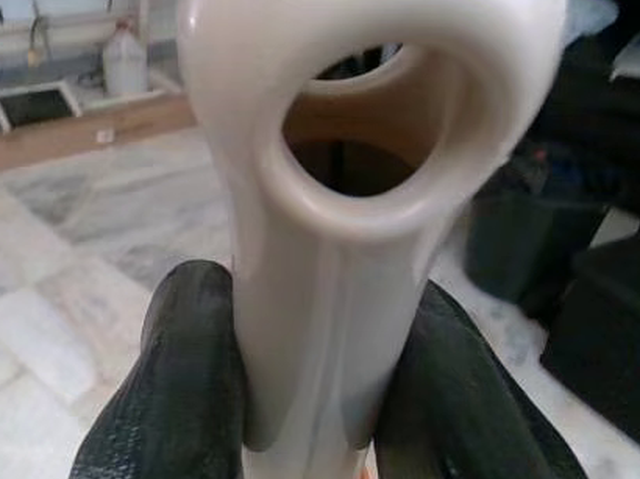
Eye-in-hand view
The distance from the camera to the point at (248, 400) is 8.1 centimetres.
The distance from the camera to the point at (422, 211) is 6.2 centimetres.
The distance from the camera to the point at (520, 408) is 7.1 centimetres.
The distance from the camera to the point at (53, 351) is 108.9 centimetres.
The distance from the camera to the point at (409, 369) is 8.0 centimetres.
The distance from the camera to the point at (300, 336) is 6.8 centimetres.
